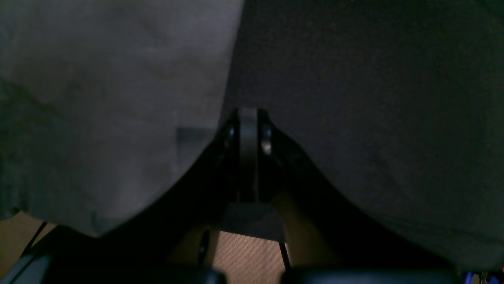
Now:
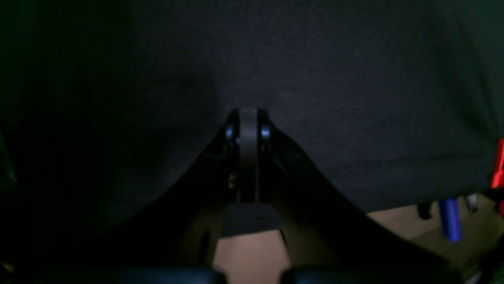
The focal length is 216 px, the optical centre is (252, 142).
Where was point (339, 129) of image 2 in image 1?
[448, 195]
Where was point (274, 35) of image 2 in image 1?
[441, 110]
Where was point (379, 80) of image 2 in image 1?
[491, 170]
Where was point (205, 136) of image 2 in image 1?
[356, 163]
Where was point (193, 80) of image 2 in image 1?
[371, 119]
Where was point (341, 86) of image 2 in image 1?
[465, 164]
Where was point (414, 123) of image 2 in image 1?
[498, 211]
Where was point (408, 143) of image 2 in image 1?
[487, 225]
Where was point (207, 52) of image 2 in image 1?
[391, 103]
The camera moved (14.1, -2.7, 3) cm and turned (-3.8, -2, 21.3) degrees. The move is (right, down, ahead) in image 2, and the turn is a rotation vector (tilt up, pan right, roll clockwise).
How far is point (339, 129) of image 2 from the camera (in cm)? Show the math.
Match in image 1: (448, 195)
Lens distortion: small
Corrected for the turn = (448, 195) rotated by (3.8, 2, -21.3) degrees = (465, 104)
Disparity in x = 465 − 339 = 126 px
Pixels from centre = 465 − 252 = 213 px
Depth = (focal length × move right − pixels from centre × move ahead) / disparity = (216 × 14.1 − 213 × 3) / 126 = (3045.6 − 639) / 126 = 2406.6 / 126 = 19.1 cm
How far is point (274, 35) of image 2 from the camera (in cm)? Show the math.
Match in image 1: (441, 110)
Lens distortion: small
Corrected for the turn = (441, 110) rotated by (3.8, 2, -21.3) degrees = (430, 22)
Disparity in x = 430 − 274 = 156 px
Pixels from centre = 430 − 252 = 178 px
Depth = (focal length × move right − pixels from centre × move ahead) / disparity = (216 × 14.1 − 178 × 3) / 156 = (3045.6 − 534) / 156 = 2511.6 / 156 = 16.1 cm
